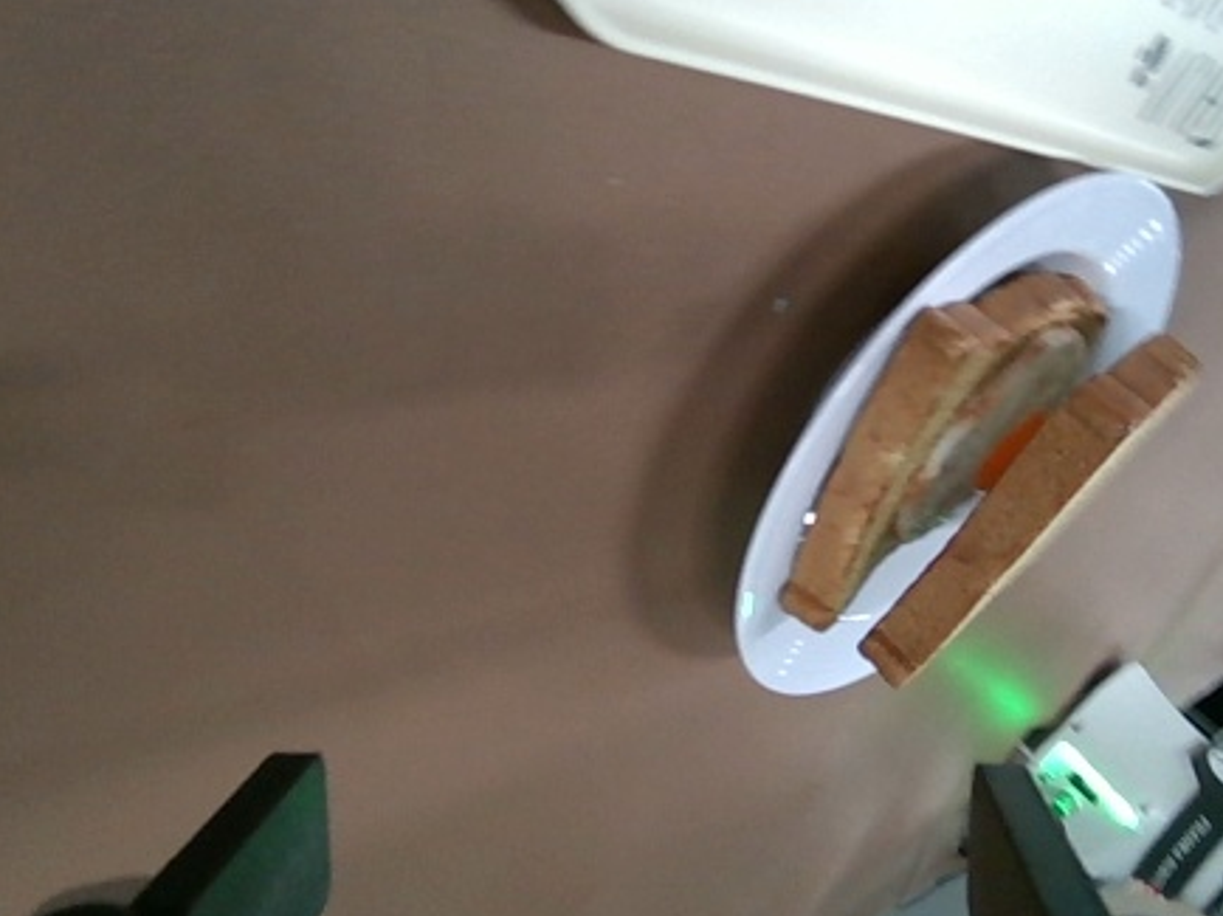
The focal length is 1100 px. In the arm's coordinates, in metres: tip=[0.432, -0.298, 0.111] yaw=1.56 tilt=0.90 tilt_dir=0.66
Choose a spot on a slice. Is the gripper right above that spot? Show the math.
Slice: pixel (1114, 410)
Spot straight below the gripper: (324, 411)
Offset right in the picture: about 0.188 m
Offset up in the picture: about -0.053 m
Picture right, in the arm's axes = (cos(yaw), sin(yaw)) = (cos(1.56), sin(1.56)) = (0.011, 1.000)
Picture up, in the arm's axes = (-sin(yaw), cos(yaw)) = (-1.000, 0.011)
Move = offset right * picture right + offset up * picture up = 0.188 * (0.011, 1.000) + (-0.053) * (-1.000, 0.011) = (0.055, 0.187) m
Goal = tip + move = (0.432, -0.298) + (0.055, 0.187) = (0.487, -0.111) m
Distance to move = sqrt(0.055^2 + 0.187^2) = 0.195 m
Lined up (within 0.02 m)? 0.195 >= 0.02, so no
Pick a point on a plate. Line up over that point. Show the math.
Plate: pixel (1100, 226)
Spot straight below the gripper: (324, 411)
Offset right in the picture: about 0.246 m
Offset up in the picture: about -0.043 m (measured parallel to the ground, though from here the point appears above the landing spot)
Picture right, in the arm's axes = (cos(yaw), sin(yaw)) = (cos(1.56), sin(1.56)) = (0.011, 1.000)
Picture up, in the arm's axes = (-sin(yaw), cos(yaw)) = (-1.000, 0.011)
Move = offset right * picture right + offset up * picture up = 0.246 * (0.011, 1.000) + (-0.043) * (-1.000, 0.011) = (0.046, 0.246) m
Goal = tip + move = (0.432, -0.298) + (0.046, 0.246) = (0.478, -0.052) m
Distance to move = sqrt(0.046^2 + 0.246^2) = 0.250 m
Lined up before the move (within 0.02 m)? 0.250 >= 0.02, so no
